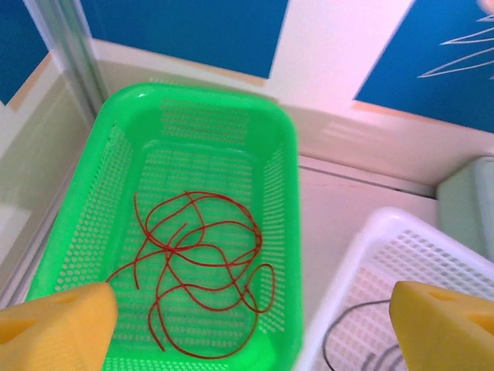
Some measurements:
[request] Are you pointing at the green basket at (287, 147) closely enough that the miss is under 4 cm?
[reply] No
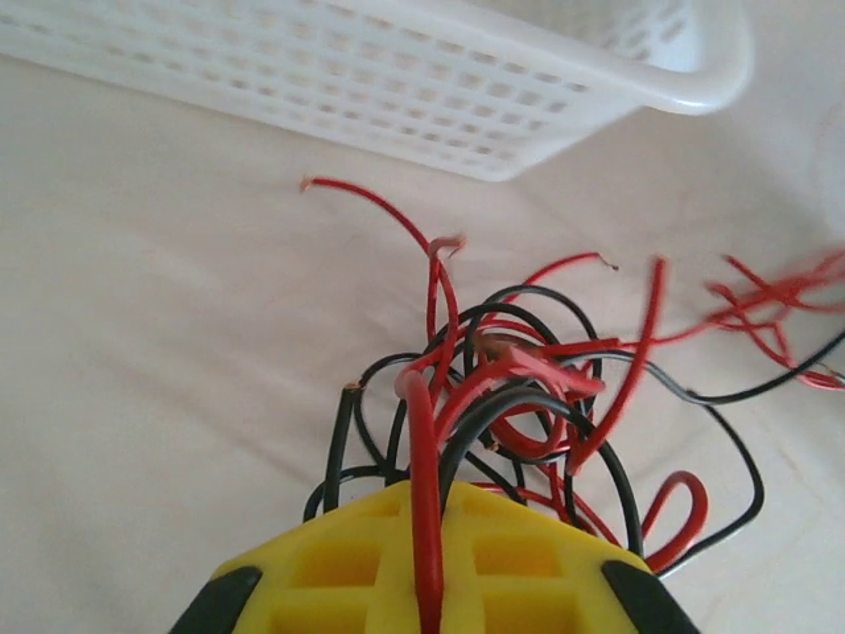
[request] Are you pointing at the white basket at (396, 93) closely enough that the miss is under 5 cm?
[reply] No
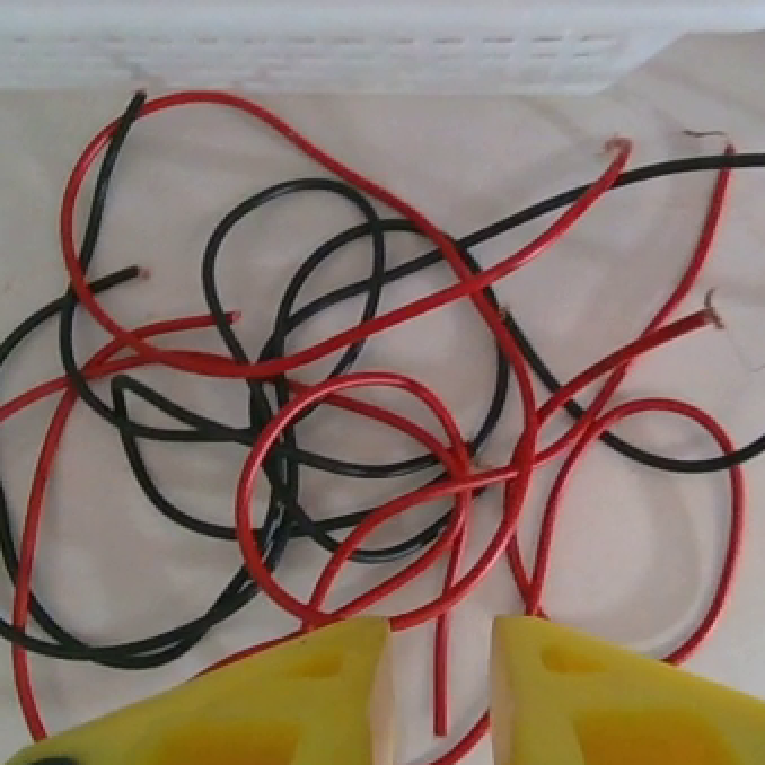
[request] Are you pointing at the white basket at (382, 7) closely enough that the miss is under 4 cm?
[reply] No
